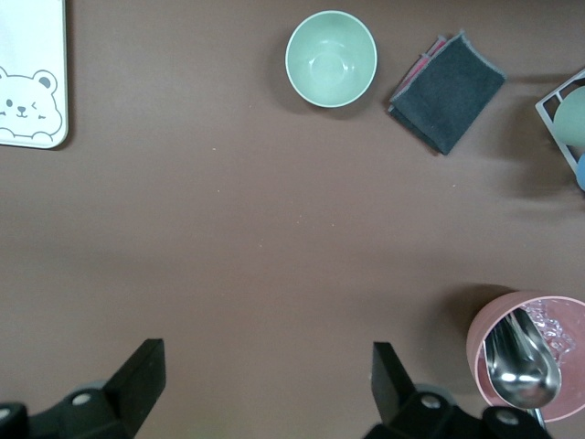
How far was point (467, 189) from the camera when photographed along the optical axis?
543 mm

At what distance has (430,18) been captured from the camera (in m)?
0.499

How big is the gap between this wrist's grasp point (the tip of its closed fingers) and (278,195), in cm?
39.3

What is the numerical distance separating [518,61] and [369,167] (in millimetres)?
262

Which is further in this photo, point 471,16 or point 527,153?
point 527,153

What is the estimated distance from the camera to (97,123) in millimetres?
524

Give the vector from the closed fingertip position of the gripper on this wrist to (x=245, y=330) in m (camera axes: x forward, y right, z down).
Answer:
(0.421, -0.071, 0.122)

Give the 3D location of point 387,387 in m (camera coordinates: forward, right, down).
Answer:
(0.123, 0.032, 0.058)

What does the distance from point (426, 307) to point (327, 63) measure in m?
0.410

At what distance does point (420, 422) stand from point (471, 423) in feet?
0.062

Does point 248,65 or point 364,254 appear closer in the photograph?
point 248,65

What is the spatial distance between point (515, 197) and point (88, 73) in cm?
67.0

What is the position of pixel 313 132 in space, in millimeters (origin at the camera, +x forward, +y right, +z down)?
(527, 28, -132)

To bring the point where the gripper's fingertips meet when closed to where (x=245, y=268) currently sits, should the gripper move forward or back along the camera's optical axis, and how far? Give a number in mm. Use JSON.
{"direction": "forward", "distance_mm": 402}

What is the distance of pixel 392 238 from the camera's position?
21.91 inches

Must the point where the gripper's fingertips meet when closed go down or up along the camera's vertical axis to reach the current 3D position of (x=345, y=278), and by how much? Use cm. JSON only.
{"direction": "down", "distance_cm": 3.3}

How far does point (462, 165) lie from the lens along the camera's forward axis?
0.536 m

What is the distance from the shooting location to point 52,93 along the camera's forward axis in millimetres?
513

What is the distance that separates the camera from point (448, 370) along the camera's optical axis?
0.598 m

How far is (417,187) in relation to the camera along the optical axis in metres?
0.542

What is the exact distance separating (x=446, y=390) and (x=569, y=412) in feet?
0.549

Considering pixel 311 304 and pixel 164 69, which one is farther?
pixel 311 304

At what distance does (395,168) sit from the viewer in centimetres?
53.7

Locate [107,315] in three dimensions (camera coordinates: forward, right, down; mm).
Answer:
(580, -310, 156)

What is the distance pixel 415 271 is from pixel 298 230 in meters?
0.199
